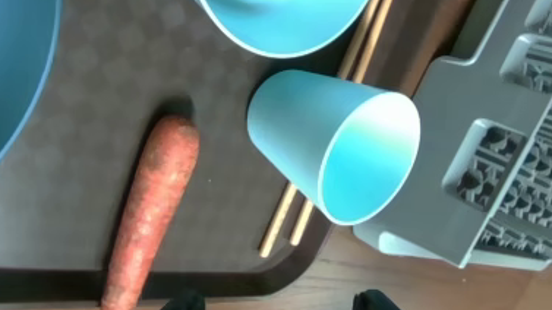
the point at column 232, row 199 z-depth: 32 cm
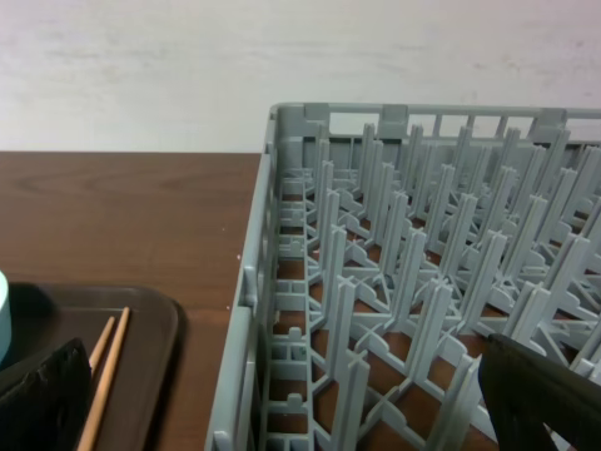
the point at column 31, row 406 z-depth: 7 cm
